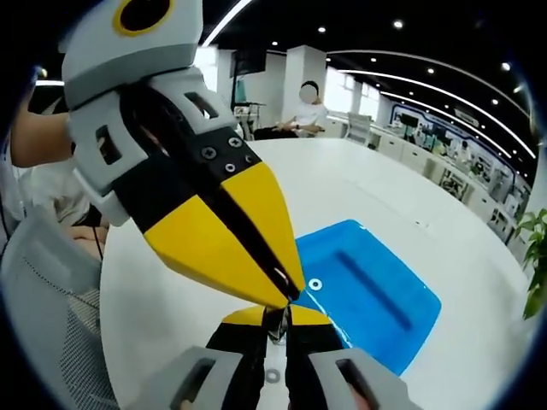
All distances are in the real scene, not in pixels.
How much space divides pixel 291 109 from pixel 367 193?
147.80 inches

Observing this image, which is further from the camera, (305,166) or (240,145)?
(305,166)

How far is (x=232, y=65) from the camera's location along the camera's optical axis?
1.355 m

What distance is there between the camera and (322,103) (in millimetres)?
1791

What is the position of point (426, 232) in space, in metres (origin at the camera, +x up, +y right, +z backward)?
(-0.034, 0.339, -0.299)

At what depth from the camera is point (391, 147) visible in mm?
2006

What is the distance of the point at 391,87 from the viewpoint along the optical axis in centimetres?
364.6

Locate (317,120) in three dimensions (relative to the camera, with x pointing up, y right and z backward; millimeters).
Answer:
(1131, 480, -1832)

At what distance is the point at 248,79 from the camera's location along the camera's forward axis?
3.261 metres

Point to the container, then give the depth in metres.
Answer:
(367, 294), 0.187 metres

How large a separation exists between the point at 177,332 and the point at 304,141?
856 mm

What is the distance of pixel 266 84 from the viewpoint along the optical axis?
11.529 feet

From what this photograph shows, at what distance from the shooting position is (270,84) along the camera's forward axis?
11.608 ft

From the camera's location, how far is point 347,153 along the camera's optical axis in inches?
28.01

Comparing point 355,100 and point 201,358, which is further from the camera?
point 355,100

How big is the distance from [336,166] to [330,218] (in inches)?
11.83

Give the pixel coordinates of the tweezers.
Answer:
[275,324]

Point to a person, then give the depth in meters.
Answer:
(308, 112), 1.846 meters

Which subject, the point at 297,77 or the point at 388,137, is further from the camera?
the point at 297,77

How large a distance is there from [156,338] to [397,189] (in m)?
0.637
